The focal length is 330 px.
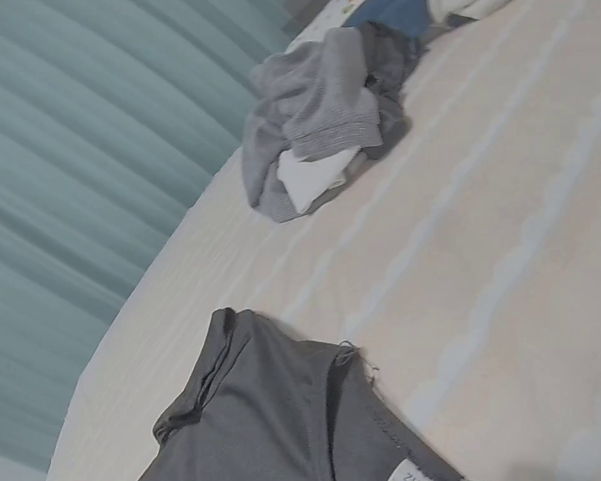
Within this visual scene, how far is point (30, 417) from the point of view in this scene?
1.56m

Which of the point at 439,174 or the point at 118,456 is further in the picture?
the point at 118,456

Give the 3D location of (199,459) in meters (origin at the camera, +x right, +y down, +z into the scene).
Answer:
(-0.090, 0.185, 0.234)

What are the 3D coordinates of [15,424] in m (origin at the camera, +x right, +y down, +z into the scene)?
(-1.947, 1.099, 1.518)

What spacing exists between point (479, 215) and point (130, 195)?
161.2cm

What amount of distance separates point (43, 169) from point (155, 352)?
53.50 inches

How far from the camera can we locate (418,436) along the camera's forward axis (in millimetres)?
134

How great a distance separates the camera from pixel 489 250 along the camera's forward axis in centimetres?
17.5

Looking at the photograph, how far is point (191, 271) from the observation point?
0.64 metres

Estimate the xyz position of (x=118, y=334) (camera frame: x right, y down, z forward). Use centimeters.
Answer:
(-59.4, 27.8, 94.6)

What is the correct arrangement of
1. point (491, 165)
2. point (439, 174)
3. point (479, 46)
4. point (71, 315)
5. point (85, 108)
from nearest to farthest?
point (491, 165) → point (439, 174) → point (479, 46) → point (85, 108) → point (71, 315)

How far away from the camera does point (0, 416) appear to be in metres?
1.47

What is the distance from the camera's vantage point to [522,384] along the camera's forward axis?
0.382 feet

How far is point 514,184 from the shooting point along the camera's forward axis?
0.19m

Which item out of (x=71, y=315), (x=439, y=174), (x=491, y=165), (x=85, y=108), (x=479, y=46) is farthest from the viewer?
(x=71, y=315)

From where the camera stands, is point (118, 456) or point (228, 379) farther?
point (118, 456)

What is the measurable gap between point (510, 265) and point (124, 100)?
1.65m

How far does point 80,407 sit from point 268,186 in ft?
3.31

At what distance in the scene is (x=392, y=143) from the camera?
335 millimetres

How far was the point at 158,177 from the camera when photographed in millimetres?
1527

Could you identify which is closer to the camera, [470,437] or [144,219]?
[470,437]

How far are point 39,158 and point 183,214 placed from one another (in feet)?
2.46

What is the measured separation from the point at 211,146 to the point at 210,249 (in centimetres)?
109.3
